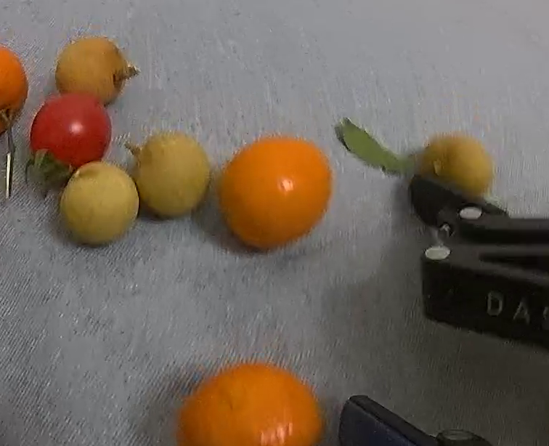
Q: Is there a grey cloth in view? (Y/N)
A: Y
